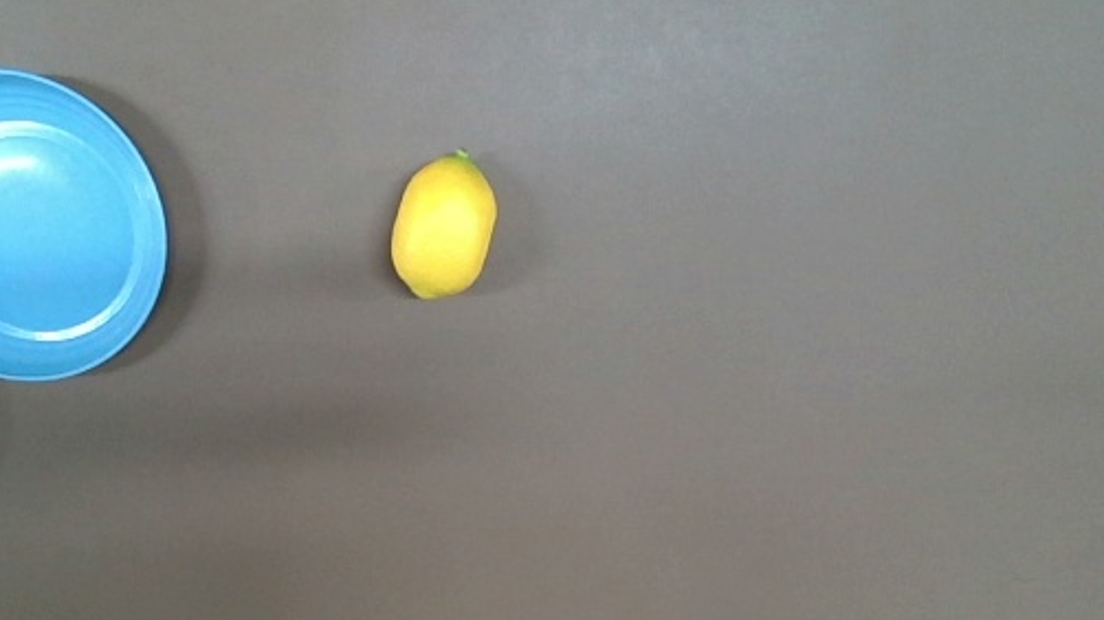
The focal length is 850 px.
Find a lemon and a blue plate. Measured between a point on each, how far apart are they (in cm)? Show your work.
Lemon: pixel (447, 216), depth: about 50.0 cm
Blue plate: pixel (12, 220), depth: about 55.5 cm
Offset across the image: about 28.7 cm
Depth offset = 55.5 - 50.0 = 5.5 cm
Total distance = sqrt(offset across the image^2 + depth offset^2) = sqrt(28.7^2 + 5.5^2) = 29.2 cm
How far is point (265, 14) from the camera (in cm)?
53.1
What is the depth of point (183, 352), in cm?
58.6
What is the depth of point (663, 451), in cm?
59.9
